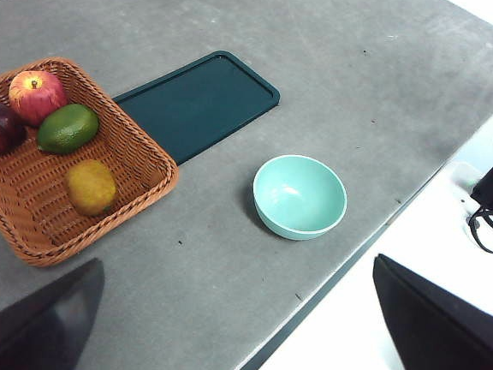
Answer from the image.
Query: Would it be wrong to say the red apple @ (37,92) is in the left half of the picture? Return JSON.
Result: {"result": "no"}
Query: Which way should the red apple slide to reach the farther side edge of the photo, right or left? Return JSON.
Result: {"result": "right"}
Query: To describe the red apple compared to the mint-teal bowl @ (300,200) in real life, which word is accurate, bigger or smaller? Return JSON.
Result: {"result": "smaller"}
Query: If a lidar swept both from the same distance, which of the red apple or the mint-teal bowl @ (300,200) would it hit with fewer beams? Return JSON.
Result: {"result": "the red apple"}
